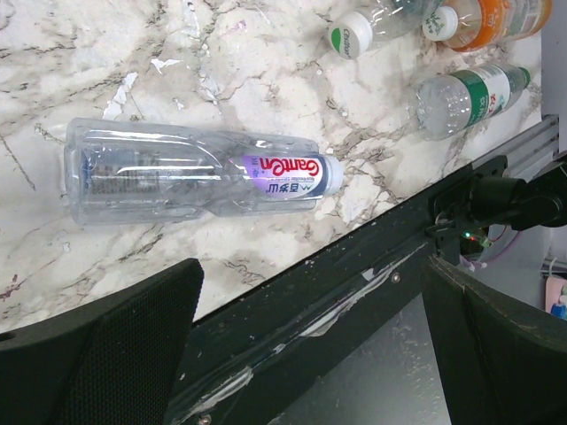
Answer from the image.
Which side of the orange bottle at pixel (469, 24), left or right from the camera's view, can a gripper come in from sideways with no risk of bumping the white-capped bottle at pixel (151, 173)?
Right.
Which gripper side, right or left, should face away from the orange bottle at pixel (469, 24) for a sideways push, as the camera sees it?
Left.
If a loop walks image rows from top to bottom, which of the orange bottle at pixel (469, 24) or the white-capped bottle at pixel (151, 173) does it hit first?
The orange bottle.
